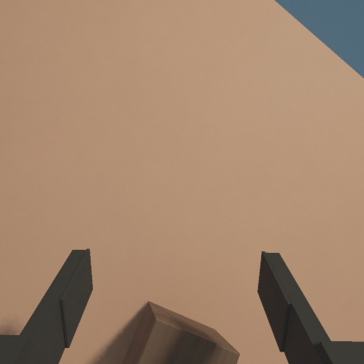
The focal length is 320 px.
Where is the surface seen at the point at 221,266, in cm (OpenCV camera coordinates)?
(2.0, 4.4, 16.4)

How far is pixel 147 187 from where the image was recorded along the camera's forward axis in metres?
0.165

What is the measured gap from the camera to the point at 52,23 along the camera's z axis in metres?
0.171

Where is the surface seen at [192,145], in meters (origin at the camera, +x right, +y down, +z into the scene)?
(0.006, -0.020, 0.173)

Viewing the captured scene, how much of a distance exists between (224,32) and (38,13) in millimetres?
106

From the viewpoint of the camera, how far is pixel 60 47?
0.557ft

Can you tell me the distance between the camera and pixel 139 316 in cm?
15.2

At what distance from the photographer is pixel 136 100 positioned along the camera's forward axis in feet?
0.565

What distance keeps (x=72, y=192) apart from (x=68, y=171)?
11 mm

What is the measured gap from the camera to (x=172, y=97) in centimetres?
17.6

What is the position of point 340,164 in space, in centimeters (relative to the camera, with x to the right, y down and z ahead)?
(9.2, -1.0, 18.8)

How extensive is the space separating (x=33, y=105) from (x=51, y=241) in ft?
0.230

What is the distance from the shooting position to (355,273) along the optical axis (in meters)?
0.177

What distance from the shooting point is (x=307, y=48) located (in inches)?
7.83

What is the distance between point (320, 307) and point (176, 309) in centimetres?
7.7

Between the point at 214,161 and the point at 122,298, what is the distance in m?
0.085

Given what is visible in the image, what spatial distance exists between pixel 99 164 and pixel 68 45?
69 millimetres

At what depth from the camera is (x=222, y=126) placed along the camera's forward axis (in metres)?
0.179
